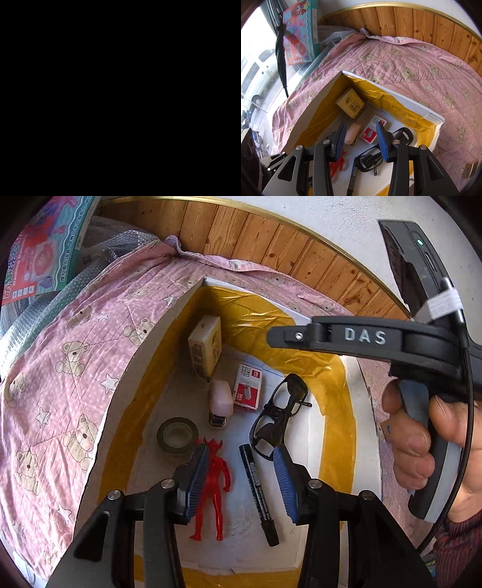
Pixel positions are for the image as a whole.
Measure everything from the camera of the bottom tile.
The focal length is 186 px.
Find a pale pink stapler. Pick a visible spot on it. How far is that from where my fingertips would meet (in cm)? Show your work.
Where the fingertips would meet: pixel (240, 448), depth ≈ 13.1 cm
Pale pink stapler: pixel (220, 404), depth ≈ 20.5 cm
Forward = object depth − fingertip depth = 20.5 − 13.1 = 7.4 cm
Right of the fingertips ≈ -2.2 cm
Down from the fingertips ≈ -3.0 cm
Total distance = √(forward² + right² + down²) = √(7.4² + (-2.2)² + (-3.0)²) = 8.3 cm
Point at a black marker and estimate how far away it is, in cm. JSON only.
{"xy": [259, 491], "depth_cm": 19.6}
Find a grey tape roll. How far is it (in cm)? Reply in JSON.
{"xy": [177, 435], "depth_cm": 19.9}
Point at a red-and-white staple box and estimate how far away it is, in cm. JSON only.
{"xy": [249, 388], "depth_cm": 25.9}
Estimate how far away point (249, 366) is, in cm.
28.0
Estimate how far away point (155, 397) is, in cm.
19.1
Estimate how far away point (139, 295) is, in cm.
27.9
